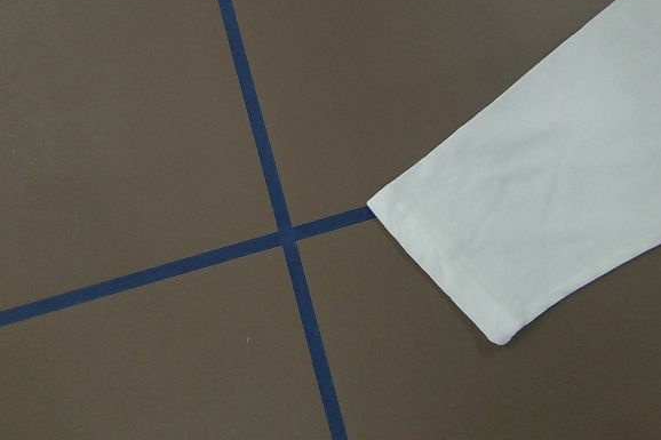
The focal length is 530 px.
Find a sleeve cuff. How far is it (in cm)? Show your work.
Pixel: (458, 257)
Endpoints: (379, 193), (512, 335)
Apparent size = √((512 - 379)² + (335 - 193)²) = 195 px
Physical size ≈ 12.8 cm
Depth = focal length · physical size / apparent size = 530 · 12.8 / 195 = 34.8 cm
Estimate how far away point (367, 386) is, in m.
0.349
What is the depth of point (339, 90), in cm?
38.2
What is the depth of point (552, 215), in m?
0.363
